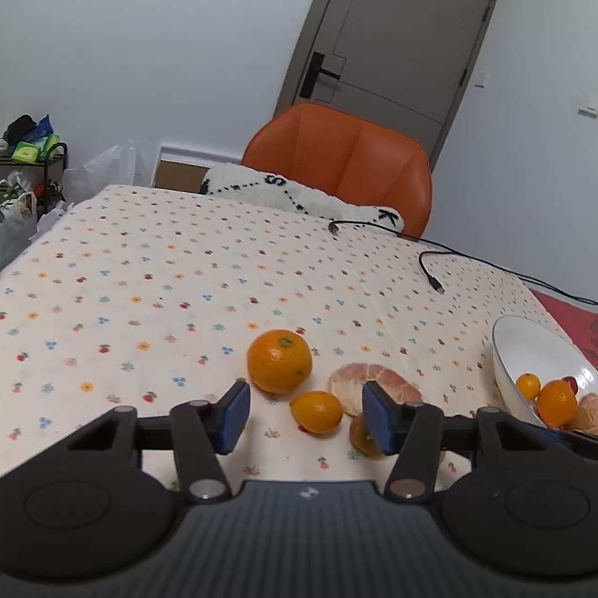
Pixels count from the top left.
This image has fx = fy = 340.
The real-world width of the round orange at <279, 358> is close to 38 mm.
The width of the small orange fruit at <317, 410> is 27 mm.
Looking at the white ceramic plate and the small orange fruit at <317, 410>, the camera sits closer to the small orange fruit.
